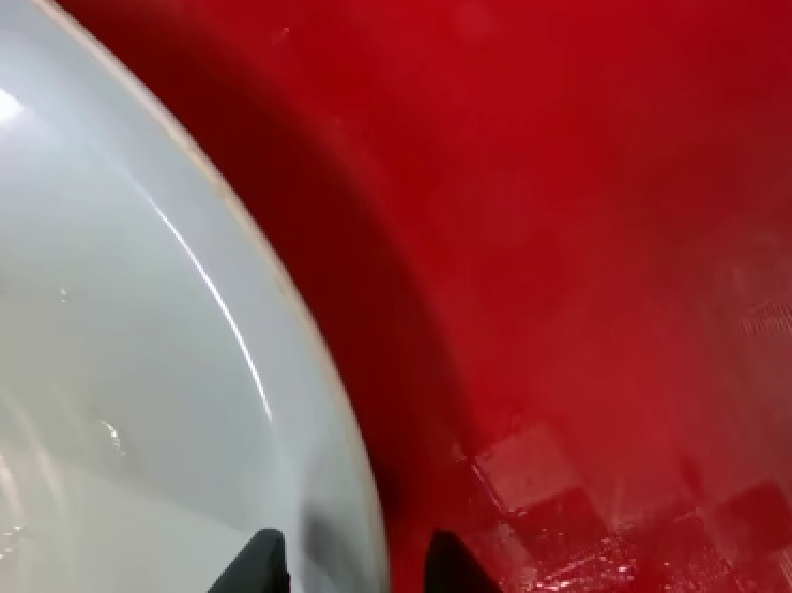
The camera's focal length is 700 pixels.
the white plate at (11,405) L/R of the fingertips: Left.
Image vertical correction to aim the fingers at the white plate: Up.
